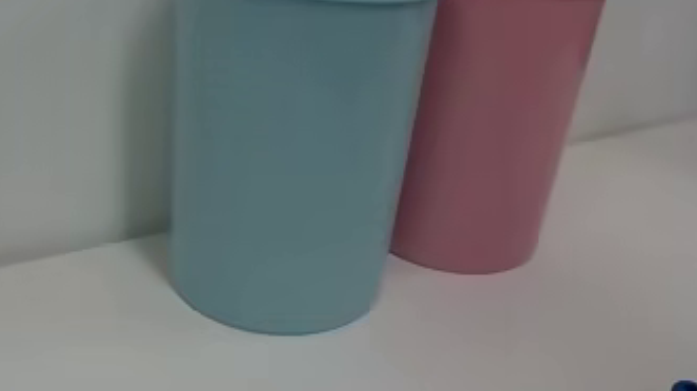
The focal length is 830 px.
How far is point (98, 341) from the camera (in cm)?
48.7
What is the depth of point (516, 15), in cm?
53.8
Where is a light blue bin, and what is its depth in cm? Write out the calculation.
Position in the image: (296, 102)
Edges: (174, 132), (408, 138)
Size in the image = √((408 − 174)² + (138 − 132)²) = 234 px
Actual size ≈ 14.0 cm
Distance = focal length × actual size ÷ size in the image = 830 × 14.0 ÷ 234 = 49.7 cm
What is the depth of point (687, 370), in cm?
53.6
